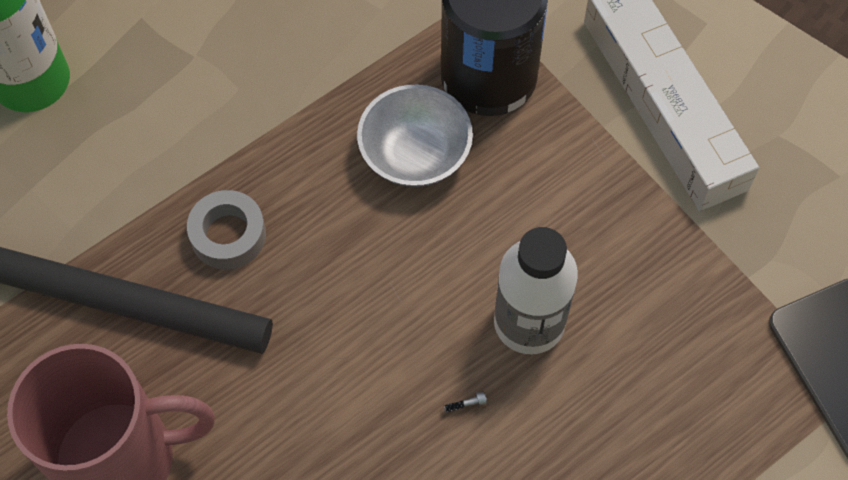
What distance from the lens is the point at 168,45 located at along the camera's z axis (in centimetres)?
104.3

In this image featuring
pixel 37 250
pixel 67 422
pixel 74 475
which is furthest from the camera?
pixel 37 250

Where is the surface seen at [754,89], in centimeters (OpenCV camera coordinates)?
(25.2, -11.5, 102.4)

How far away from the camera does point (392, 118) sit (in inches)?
39.47

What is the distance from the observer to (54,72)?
999 mm

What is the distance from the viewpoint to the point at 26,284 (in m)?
0.936

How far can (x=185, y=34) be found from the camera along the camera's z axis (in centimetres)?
104.7

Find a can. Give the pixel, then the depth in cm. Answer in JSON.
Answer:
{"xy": [491, 52], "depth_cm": 93.2}

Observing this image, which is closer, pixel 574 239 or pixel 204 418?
pixel 204 418

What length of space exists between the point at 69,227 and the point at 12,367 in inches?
4.37

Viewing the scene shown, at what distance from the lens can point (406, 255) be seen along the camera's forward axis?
0.966 meters

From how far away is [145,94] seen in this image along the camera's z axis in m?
1.024

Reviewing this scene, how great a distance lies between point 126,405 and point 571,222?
34.0 centimetres

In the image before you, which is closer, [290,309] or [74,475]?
[74,475]

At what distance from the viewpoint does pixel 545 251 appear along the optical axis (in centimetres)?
83.4

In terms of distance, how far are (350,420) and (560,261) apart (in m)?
0.192

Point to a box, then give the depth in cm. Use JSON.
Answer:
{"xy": [672, 100], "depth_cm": 97.7}

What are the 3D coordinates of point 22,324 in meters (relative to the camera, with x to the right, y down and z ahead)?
(-0.282, 0.059, 0.944)

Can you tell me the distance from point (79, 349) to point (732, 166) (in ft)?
1.526
